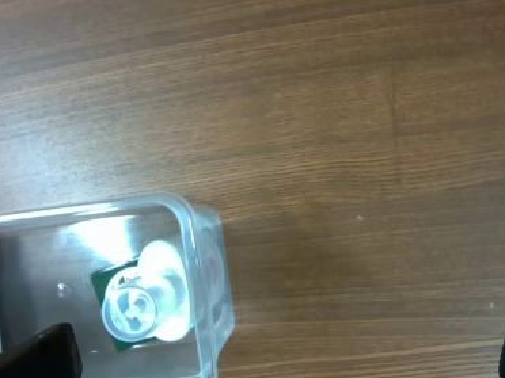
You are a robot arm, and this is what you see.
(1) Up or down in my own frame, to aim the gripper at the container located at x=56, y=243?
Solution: The gripper should go down.
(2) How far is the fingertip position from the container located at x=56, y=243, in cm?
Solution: The container located at x=56, y=243 is 35.1 centimeters away.
